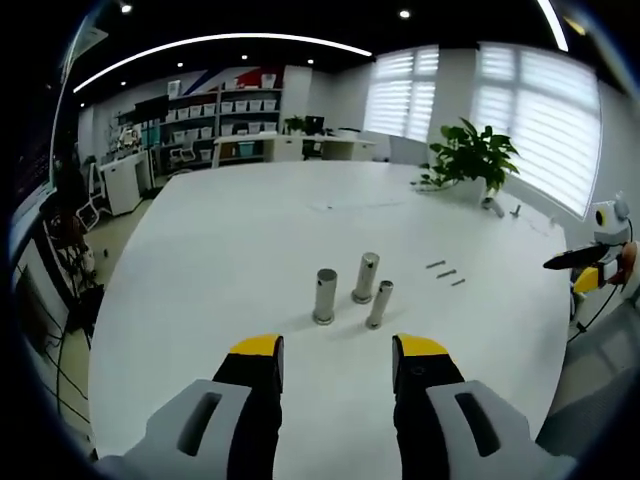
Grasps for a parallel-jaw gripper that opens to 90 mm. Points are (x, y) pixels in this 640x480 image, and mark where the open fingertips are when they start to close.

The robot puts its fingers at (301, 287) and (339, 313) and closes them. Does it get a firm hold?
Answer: Yes

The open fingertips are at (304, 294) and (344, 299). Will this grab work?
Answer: Yes

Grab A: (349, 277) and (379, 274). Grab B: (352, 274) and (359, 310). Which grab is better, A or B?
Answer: A

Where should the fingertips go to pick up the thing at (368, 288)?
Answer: [[356, 264], [377, 292]]

